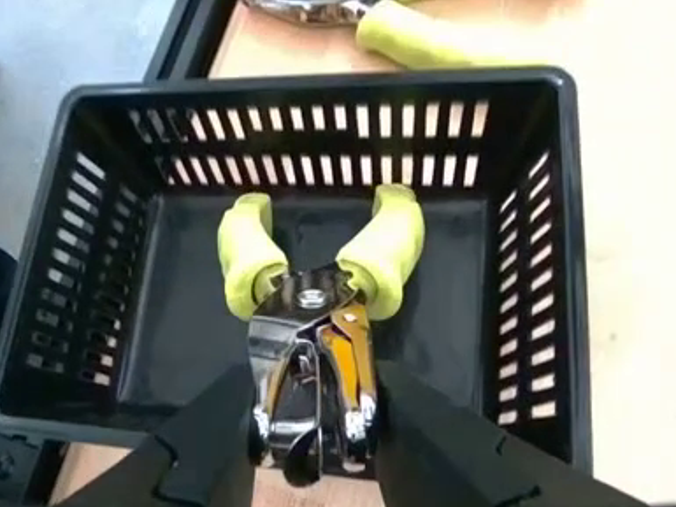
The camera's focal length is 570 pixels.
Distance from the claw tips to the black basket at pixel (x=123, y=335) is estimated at 12cm.
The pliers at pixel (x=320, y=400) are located 2cm from the end effector's fingertips.
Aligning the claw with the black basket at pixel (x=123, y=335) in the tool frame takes 6cm left and 3cm down.
